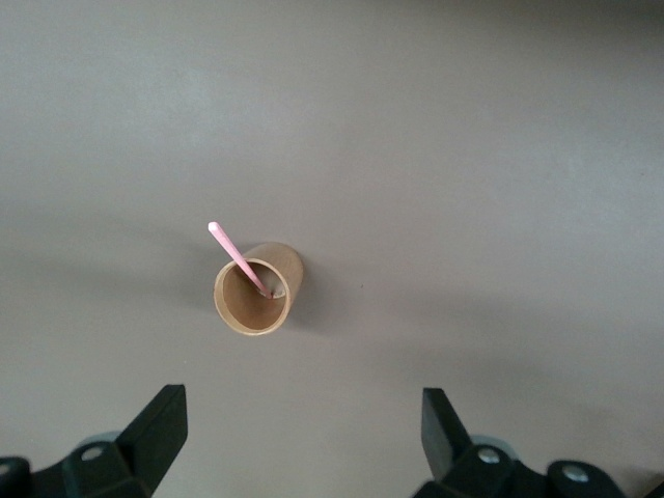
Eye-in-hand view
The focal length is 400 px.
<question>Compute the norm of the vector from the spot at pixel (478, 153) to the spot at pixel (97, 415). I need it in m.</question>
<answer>Just about 0.646 m.</answer>
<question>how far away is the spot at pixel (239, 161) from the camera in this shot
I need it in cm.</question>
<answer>51.4 cm from the camera.</answer>
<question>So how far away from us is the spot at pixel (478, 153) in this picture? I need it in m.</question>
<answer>It's about 0.504 m away.</answer>
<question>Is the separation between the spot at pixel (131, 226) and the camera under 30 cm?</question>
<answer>Nope.</answer>
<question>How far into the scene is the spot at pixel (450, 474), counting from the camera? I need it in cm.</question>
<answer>Somewhere near 9.9 cm.</answer>
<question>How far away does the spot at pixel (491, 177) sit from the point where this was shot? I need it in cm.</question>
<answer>Roughly 50.8 cm from the viewpoint.</answer>
